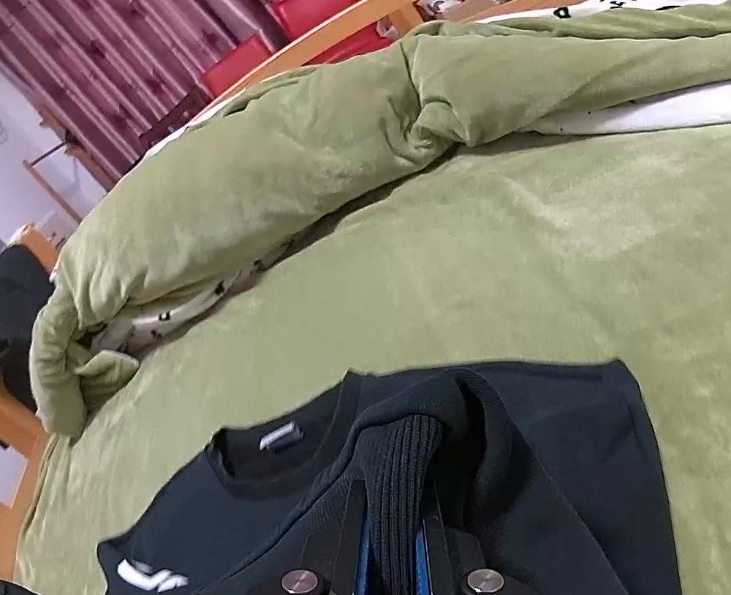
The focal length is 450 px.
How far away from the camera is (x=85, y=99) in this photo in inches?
77.56

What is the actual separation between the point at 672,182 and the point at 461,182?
0.255 m

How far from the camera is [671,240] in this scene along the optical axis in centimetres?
29.4

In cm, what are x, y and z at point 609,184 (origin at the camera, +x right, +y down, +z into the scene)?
(23.0, -11.8, 38.3)

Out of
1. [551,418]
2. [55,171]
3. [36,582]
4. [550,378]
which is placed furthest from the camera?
[55,171]

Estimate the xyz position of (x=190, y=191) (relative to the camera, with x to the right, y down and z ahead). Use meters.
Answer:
(-0.255, -0.163, 0.618)

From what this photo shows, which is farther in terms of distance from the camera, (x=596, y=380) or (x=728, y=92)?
(x=728, y=92)

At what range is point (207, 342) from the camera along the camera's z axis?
64.7cm

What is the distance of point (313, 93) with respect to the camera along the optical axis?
62.1 cm

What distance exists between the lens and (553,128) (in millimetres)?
496

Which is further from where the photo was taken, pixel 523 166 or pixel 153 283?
pixel 153 283

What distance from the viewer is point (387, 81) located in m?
0.587

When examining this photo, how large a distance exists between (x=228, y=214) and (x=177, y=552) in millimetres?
438

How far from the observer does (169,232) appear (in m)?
0.622

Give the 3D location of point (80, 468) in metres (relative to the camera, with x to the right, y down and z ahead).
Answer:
(-0.535, 0.286, 0.670)

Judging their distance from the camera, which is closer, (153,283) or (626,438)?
(626,438)

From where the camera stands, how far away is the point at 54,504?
65.0 centimetres

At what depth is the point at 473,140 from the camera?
0.561m

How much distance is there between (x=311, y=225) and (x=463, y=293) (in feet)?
1.172

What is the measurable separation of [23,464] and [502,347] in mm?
1100

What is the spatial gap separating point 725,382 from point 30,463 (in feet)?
3.889

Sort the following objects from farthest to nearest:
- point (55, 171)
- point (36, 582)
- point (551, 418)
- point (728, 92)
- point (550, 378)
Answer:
point (55, 171) → point (36, 582) → point (728, 92) → point (550, 378) → point (551, 418)

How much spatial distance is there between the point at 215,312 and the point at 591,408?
0.612 meters
